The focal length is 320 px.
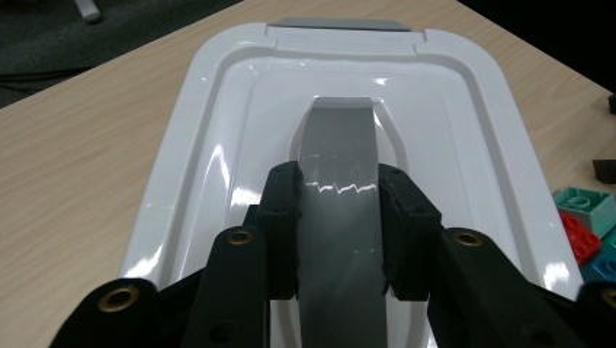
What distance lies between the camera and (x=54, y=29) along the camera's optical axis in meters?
1.323

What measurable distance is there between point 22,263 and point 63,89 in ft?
0.623

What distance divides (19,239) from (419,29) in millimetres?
461

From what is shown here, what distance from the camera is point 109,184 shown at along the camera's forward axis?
0.918 ft

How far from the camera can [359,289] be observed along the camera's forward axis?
87mm

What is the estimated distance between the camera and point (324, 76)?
0.210 metres

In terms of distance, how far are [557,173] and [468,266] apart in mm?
305

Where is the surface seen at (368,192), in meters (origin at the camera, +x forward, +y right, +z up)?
(0.095, 0.019, -0.006)

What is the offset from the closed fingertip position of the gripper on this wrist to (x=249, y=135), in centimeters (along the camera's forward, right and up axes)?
(7.8, -4.5, 3.0)

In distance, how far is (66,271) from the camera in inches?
9.44

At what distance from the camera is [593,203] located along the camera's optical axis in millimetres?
250

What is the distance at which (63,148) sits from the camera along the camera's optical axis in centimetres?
29.8

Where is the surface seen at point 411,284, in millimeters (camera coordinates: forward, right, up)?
(81, 27, -29)

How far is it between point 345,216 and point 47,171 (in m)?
0.316

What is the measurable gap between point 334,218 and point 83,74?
0.381 m

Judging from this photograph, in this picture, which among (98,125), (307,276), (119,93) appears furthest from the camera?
(119,93)

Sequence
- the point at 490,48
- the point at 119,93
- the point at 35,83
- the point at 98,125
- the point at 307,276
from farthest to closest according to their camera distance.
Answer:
1. the point at 35,83
2. the point at 490,48
3. the point at 119,93
4. the point at 98,125
5. the point at 307,276

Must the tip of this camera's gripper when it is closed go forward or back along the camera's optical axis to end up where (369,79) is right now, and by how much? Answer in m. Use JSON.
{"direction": "forward", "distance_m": 0.097}

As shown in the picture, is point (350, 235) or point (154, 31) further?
point (154, 31)

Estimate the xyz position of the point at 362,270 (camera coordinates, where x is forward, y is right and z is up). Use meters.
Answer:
(0.088, 0.016, -0.027)

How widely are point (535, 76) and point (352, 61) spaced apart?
0.878 feet

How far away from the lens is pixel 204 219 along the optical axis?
167 millimetres

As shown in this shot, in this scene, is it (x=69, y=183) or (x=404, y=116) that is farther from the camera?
(x=69, y=183)

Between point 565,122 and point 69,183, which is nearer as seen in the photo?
point 69,183

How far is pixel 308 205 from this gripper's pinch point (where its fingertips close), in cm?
2.1

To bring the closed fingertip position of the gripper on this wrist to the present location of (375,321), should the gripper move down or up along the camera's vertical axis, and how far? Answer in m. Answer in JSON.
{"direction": "down", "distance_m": 0.034}

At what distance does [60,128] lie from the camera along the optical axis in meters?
0.310
